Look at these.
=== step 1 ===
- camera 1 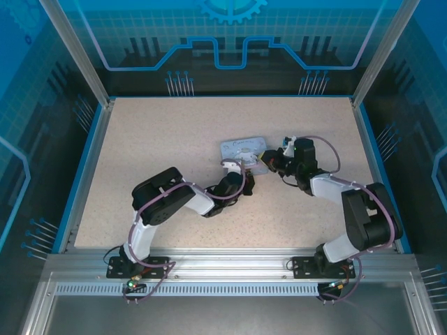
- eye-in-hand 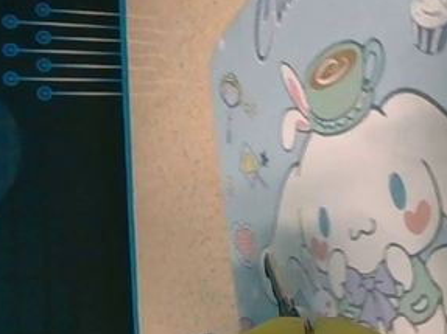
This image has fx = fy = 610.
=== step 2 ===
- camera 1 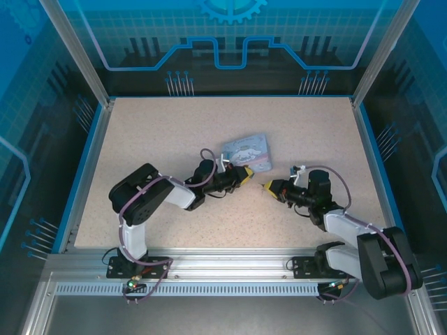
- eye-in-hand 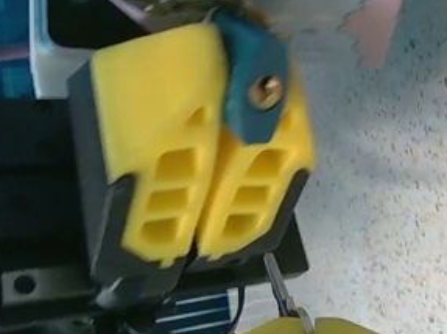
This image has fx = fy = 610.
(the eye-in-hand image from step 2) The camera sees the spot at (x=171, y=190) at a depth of 0.154 m.
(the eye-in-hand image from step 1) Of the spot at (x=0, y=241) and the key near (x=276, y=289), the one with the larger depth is the spot at (x=0, y=241).
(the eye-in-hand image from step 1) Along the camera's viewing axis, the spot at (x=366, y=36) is 0.138 m out.
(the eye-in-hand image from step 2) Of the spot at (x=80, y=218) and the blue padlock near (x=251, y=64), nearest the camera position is the blue padlock near (x=251, y=64).
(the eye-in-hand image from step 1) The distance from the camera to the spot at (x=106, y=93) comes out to 0.831 m.
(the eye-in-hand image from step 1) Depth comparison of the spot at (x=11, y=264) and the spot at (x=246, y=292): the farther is the spot at (x=11, y=264).
